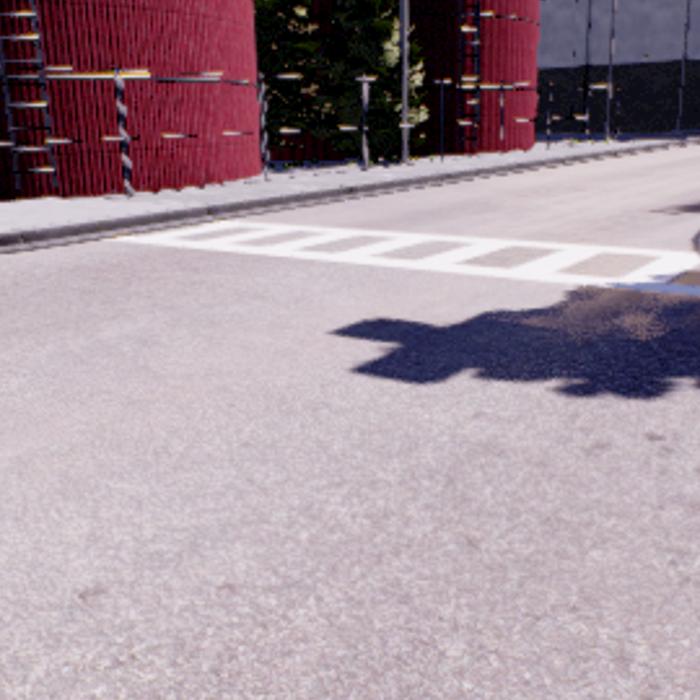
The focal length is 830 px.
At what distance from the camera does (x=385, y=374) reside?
255 inches

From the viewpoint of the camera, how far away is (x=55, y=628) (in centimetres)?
330

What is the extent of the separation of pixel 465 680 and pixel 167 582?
4.59 feet

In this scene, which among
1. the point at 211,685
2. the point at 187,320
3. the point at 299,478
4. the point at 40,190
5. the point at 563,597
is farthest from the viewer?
the point at 40,190

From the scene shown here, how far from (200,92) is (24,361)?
60.5 feet

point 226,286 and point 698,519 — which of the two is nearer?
point 698,519

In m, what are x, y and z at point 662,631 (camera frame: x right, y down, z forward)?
(1.20, 1.08, 3.19)

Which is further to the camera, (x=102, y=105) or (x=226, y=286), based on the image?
(x=102, y=105)

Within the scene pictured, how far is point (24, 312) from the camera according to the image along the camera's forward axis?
896 centimetres

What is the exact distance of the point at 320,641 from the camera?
318 cm

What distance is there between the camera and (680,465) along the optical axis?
468 centimetres

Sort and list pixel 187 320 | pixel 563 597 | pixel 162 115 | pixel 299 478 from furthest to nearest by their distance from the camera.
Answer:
pixel 162 115 → pixel 187 320 → pixel 299 478 → pixel 563 597

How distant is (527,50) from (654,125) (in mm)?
27099

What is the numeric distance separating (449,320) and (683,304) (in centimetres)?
247

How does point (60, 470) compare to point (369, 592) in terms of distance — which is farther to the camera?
point (60, 470)

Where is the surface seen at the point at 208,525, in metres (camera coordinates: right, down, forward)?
(-0.71, 0.87, 4.12)

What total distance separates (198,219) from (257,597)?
13.8 metres

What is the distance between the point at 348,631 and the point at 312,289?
6.81m

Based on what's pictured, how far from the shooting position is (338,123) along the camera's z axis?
34591 mm

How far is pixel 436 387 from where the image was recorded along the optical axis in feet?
20.1

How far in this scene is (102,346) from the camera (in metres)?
7.52

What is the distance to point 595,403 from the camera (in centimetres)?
571

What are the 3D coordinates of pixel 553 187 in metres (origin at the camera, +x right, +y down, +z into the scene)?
(5.36, -4.27, 21.97)
